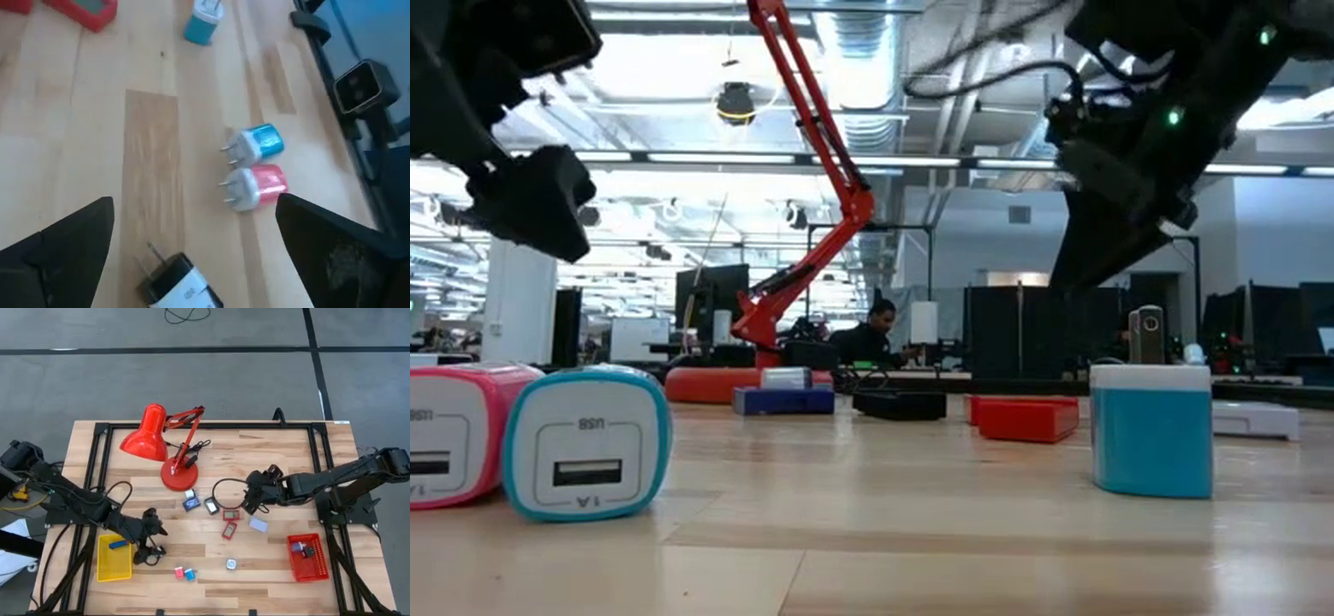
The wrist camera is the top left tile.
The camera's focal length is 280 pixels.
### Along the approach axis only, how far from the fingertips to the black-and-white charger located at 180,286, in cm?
2.1 centimeters

